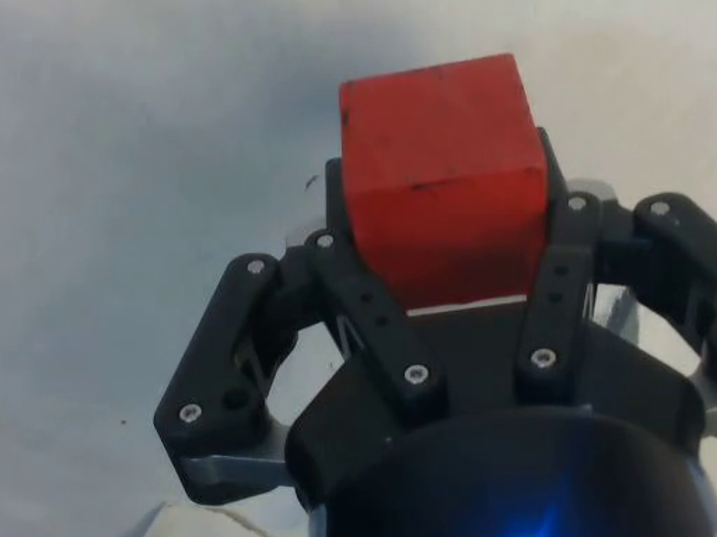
If you measured from the camera, would the spot at pixel <153, 169> or the spot at pixel <244, 449> be closer? Reply in plain English.
The spot at pixel <244, 449> sits closer.
Give me the range from the camera to the cube at <444, 174>. Reply in plain English.
0.171 meters from the camera.
Estimate the camera's range to the spot at pixel <157, 350>. Reply in plain English.
Close to 0.444 meters.
